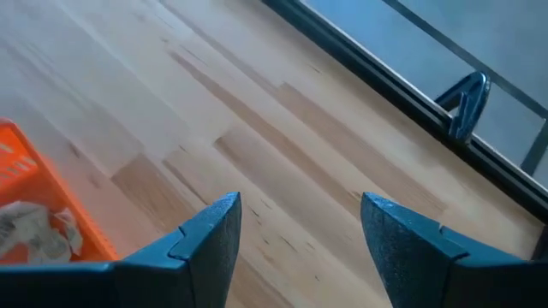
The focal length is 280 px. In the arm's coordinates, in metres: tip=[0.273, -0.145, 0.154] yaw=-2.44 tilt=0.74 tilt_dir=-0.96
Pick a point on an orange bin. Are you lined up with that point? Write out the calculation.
Orange bin: pixel (31, 183)
Going straight down, the gripper lands at: (274, 238)
Offset right in the picture: about -0.222 m
Offset up in the picture: about 0.044 m
Picture right, in the arm's axes = (cos(yaw), sin(yaw)) = (cos(-2.44), sin(-2.44)) = (-0.764, -0.645)
Picture up, in the arm's axes = (-sin(yaw), cos(yaw)) = (0.645, -0.764)
Move = offset right * picture right + offset up * picture up = -0.222 * (-0.764, -0.645) + 0.044 * (0.645, -0.764) = (0.198, 0.110) m
Goal = tip + move = (0.273, -0.145) + (0.198, 0.110) = (0.471, -0.035) m
Distance to move = sqrt(0.198^2 + 0.110^2) = 0.227 m
Lined up (within 0.02 m)? 0.227 >= 0.02, so no
